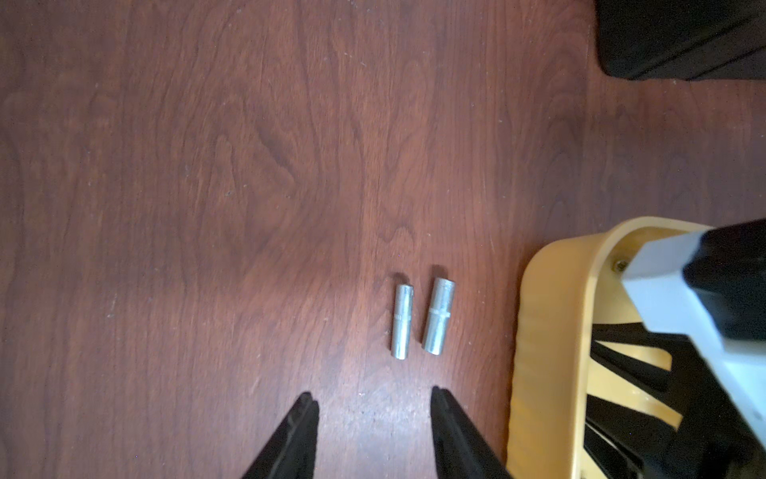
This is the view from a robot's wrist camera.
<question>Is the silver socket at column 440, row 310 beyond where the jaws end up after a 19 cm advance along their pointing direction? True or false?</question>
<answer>False</answer>
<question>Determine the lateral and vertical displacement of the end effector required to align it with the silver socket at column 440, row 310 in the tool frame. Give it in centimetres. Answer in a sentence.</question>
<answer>To line the gripper up with the silver socket at column 440, row 310 in its own frame, it should move 4.2 cm to the right and 3.3 cm down.</answer>
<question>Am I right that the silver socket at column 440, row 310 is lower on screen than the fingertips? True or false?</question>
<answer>False.</answer>
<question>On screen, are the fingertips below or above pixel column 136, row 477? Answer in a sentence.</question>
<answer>The fingertips appear above pixel column 136, row 477 in the image.</answer>
